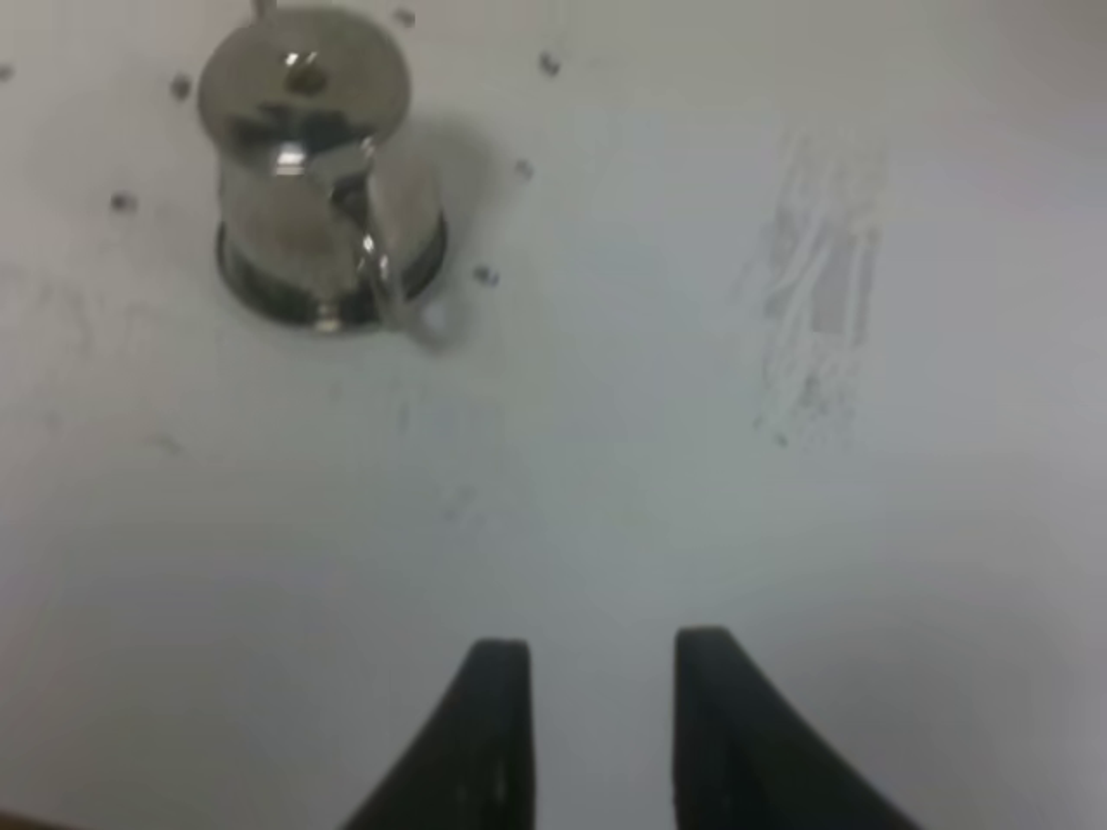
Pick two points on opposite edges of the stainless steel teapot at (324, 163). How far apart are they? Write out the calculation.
Actual span ≈ 6.8 cm
Edges: (221, 176), (417, 152)
Apparent span = √((417 - 221)² + (176 - 152)²) = 197 px
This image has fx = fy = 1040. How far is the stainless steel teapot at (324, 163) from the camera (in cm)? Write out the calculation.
Distance = focal length · actual span / apparent span = 1040 · 6.8 / 197 = 35.9 cm
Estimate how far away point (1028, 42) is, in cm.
52.4
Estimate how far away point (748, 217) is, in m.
0.461
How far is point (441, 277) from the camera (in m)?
0.439
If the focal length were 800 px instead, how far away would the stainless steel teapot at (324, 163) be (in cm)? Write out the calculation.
Distance = focal length · actual span / apparent span = 800 · 6.8 / 197 = 27.6 cm
